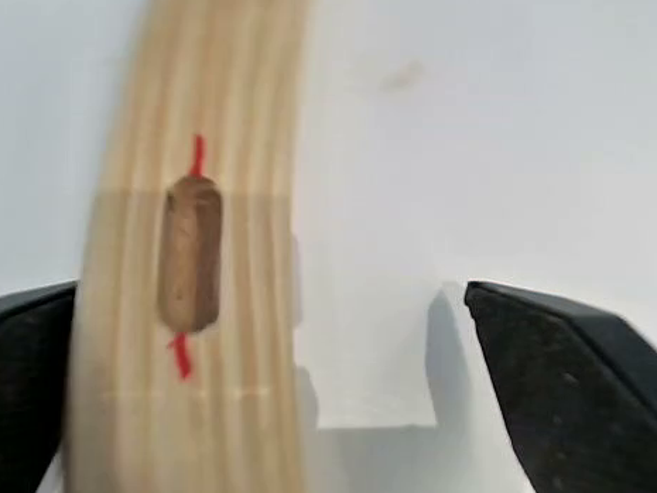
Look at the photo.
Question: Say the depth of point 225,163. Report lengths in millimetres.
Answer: 89 millimetres

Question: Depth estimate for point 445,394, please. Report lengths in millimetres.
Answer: 106 millimetres

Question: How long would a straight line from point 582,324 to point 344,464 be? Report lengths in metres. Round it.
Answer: 0.06 metres

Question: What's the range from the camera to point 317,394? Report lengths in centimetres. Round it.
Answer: 10 centimetres

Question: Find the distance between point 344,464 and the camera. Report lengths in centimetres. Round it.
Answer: 10 centimetres

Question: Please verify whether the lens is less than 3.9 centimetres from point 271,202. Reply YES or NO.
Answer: NO

